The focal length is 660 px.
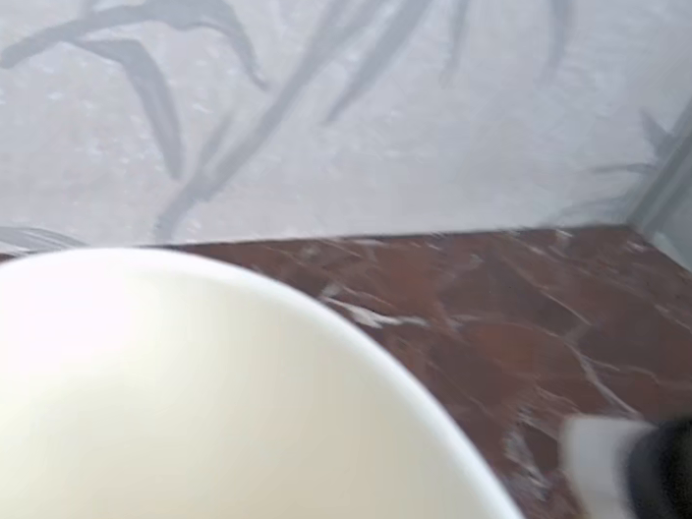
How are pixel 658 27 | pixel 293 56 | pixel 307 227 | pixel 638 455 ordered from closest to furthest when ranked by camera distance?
pixel 638 455
pixel 293 56
pixel 307 227
pixel 658 27

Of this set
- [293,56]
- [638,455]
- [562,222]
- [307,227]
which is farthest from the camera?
[562,222]

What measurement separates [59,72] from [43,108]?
26 millimetres

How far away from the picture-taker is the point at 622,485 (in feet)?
0.701

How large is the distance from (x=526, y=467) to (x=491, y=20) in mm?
359

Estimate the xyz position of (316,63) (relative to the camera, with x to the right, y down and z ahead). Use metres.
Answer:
(-0.030, -0.146, 0.568)

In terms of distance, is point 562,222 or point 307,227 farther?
point 562,222

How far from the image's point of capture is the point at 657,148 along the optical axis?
0.916 meters

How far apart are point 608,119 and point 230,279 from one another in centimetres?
80.7

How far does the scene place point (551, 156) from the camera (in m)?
0.816

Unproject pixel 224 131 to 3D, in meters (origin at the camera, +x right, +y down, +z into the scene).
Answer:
(-0.099, -0.098, 0.546)

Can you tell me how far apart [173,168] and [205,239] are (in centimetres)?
7.8

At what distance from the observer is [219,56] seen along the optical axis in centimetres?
50.8

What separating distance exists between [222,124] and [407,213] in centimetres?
25.1

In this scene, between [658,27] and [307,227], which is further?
[658,27]

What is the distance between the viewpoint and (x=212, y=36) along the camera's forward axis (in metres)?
0.497

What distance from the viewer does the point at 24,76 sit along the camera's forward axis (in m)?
0.420

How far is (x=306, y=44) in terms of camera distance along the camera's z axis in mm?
554

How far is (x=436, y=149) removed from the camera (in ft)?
2.316

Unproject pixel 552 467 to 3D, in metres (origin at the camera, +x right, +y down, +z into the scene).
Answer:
(0.127, 0.131, 0.498)

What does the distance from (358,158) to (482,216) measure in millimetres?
203

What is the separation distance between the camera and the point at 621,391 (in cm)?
60.7

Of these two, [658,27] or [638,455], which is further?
[658,27]
